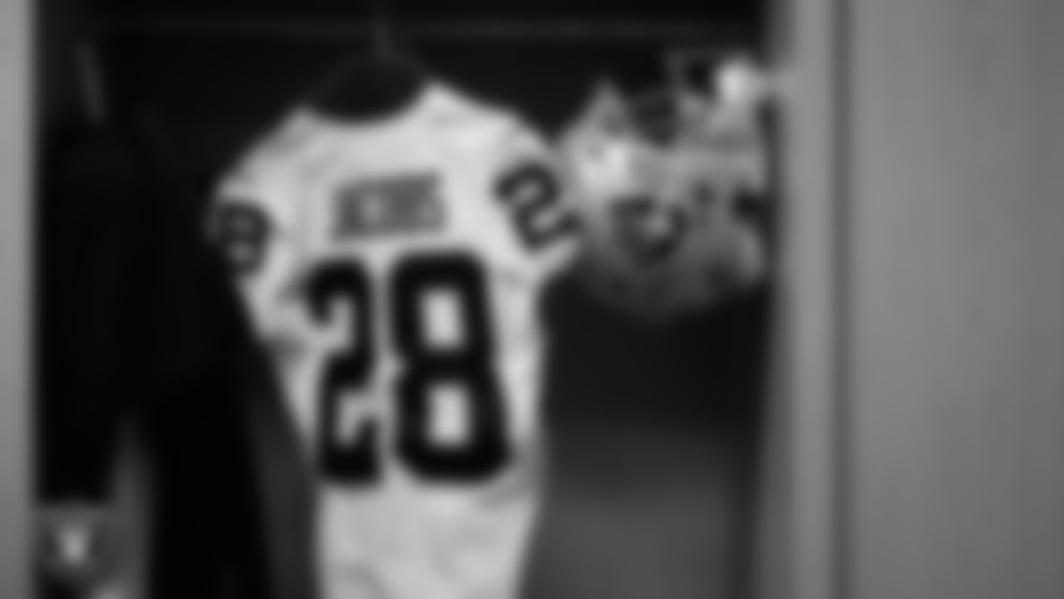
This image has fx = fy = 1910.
From the lens, the jersey neckline is about 2.28 meters away.
Along the camera's viewing axis, the football helmet is 2.32 meters out.
The camera sees the jersey number 28 at a depth of 2.23 meters.
From where the picture was taken, the metal rod is about 2.57 meters away.
Point <603, 125> sits 2.33 meters from the camera.
